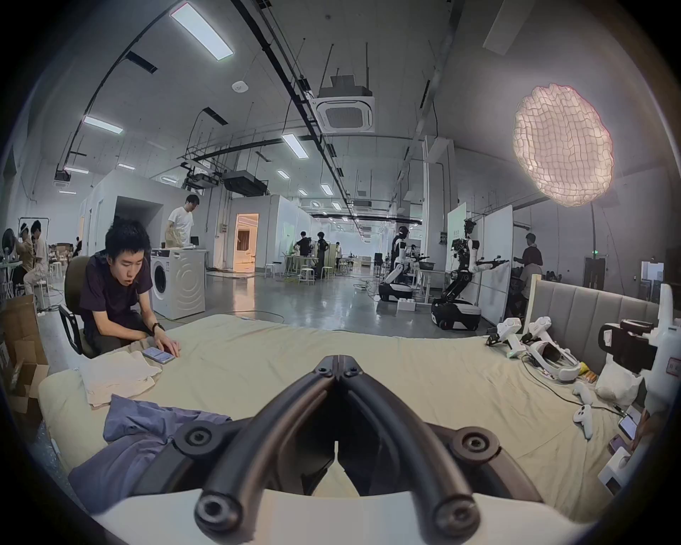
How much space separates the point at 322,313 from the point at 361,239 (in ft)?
14.888

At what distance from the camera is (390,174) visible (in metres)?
7.170

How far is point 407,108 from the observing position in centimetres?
383.8

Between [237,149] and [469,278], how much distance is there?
598.0 centimetres

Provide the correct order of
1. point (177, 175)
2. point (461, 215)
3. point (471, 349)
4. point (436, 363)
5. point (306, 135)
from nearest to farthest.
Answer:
point (436, 363) < point (471, 349) < point (461, 215) < point (306, 135) < point (177, 175)

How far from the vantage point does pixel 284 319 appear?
102.05 inches

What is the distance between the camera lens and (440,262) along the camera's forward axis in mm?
5338

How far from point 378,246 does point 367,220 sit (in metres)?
1.040

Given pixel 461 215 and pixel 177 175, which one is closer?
pixel 461 215

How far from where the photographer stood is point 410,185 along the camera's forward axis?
21.664ft

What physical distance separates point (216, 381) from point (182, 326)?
53.8cm

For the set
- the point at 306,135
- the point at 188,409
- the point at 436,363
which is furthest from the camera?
the point at 306,135

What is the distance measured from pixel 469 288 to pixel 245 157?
790.0cm

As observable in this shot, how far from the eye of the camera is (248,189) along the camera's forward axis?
20.657 feet

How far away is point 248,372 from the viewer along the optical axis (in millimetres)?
557

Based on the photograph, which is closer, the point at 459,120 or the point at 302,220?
the point at 459,120

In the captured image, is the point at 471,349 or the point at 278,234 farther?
the point at 278,234

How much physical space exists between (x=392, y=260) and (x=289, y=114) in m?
4.322

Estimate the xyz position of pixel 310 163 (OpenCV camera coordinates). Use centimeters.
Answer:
(-106.7, -391.3, 641.0)

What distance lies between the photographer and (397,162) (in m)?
6.453

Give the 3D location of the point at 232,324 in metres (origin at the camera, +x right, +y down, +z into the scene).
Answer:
(-0.571, 0.273, 0.943)

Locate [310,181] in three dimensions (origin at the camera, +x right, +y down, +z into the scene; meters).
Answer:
(-1.205, -3.578, 7.302)

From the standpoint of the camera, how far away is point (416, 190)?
6625mm
